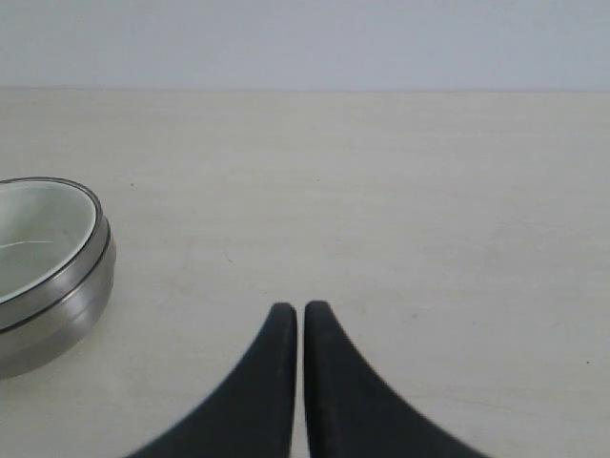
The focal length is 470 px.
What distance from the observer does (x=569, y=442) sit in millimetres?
259

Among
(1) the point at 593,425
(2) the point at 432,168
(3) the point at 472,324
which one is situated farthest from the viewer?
(2) the point at 432,168

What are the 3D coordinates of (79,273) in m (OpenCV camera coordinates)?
(-0.135, 0.038, 0.285)

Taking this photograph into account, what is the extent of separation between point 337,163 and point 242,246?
6.30 inches

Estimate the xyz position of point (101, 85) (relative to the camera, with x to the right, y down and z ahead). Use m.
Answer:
(-0.303, -0.186, 0.708)

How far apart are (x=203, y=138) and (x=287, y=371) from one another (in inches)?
20.11

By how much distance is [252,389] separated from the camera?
77 millimetres

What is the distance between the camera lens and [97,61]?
0.687m

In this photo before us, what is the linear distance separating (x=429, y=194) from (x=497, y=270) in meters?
0.111

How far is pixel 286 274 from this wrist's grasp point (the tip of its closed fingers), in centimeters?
25.4

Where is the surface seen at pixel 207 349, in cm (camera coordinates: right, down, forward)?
(-6.5, 9.4, 31.8)

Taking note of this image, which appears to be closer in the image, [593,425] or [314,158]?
[593,425]

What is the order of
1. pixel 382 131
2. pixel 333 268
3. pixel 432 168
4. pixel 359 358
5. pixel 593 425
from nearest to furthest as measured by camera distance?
1. pixel 359 358
2. pixel 593 425
3. pixel 333 268
4. pixel 432 168
5. pixel 382 131

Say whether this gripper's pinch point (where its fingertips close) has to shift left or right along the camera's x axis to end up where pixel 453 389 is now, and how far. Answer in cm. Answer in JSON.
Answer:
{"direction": "right", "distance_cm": 9.1}

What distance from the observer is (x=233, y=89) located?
2.247 ft

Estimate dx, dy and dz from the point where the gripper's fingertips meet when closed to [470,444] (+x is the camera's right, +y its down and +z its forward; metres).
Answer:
(0.092, 0.097, 0.140)

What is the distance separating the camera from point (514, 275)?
0.363 meters

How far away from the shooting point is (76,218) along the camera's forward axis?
0.323 metres

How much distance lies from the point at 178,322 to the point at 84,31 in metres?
0.511

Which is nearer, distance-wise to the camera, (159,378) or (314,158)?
(159,378)

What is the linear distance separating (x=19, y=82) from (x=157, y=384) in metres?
0.624

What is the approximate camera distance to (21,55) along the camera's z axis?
0.695 m

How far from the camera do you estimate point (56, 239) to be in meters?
0.335

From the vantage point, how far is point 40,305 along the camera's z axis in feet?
0.872

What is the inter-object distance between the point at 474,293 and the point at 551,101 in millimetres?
386

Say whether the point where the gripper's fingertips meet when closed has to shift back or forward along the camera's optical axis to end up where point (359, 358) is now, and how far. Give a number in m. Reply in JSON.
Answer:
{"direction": "back", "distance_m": 0.033}

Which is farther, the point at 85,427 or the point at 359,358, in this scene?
the point at 85,427
